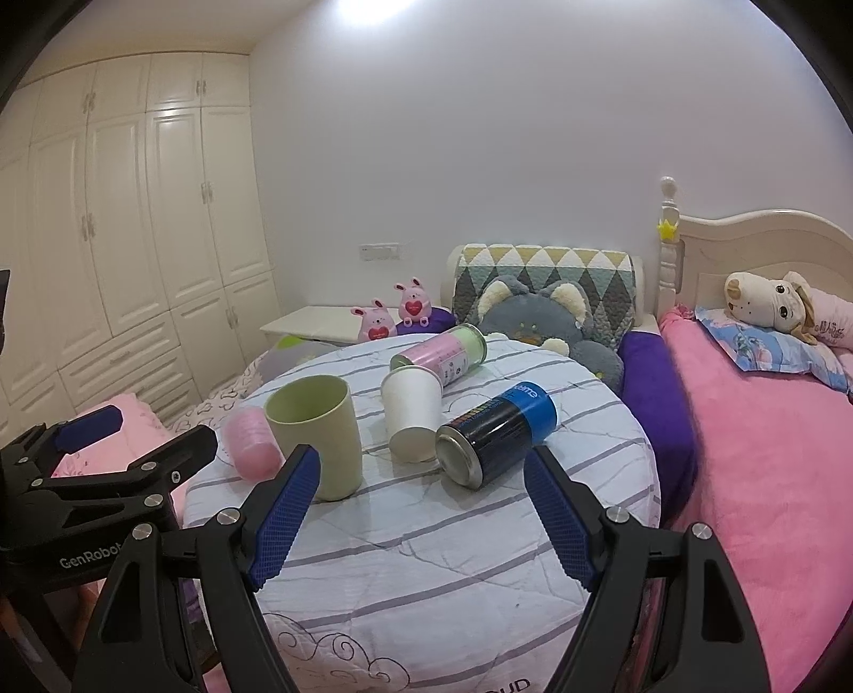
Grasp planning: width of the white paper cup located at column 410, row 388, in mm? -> ~55mm
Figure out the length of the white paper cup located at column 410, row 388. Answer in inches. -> ~4.0in
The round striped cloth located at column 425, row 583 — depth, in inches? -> ~7.7in
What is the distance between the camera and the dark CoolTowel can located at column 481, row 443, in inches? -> ~10.1in
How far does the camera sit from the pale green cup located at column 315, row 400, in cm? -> ~29.6cm
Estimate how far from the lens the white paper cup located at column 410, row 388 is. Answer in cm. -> ~33.7cm
